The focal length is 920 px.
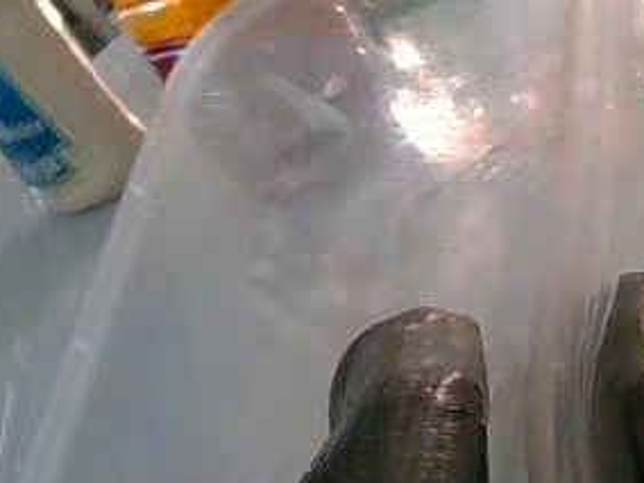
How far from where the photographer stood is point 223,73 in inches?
7.76

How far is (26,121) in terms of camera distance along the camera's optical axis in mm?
389

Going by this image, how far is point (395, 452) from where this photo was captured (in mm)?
68

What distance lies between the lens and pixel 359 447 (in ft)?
0.231

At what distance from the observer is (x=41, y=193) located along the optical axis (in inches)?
16.28

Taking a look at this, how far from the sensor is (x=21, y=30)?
14.73 inches

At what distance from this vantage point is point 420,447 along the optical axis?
6.9 centimetres

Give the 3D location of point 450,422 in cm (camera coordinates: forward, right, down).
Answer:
(7.3, 1.0, 1.5)

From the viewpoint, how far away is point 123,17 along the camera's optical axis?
0.981ft

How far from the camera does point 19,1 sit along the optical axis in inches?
14.70
